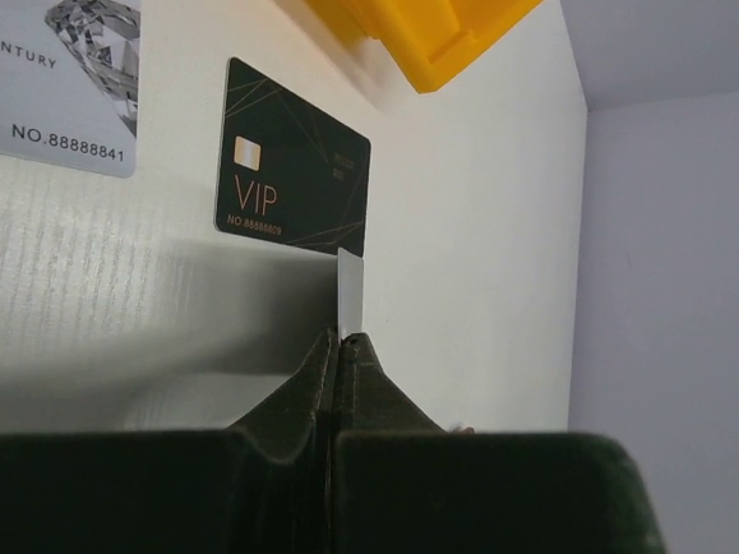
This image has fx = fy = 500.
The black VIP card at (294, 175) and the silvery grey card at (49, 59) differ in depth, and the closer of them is the silvery grey card.
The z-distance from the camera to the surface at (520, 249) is 0.46 m.
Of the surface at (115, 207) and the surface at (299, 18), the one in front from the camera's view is the surface at (115, 207).
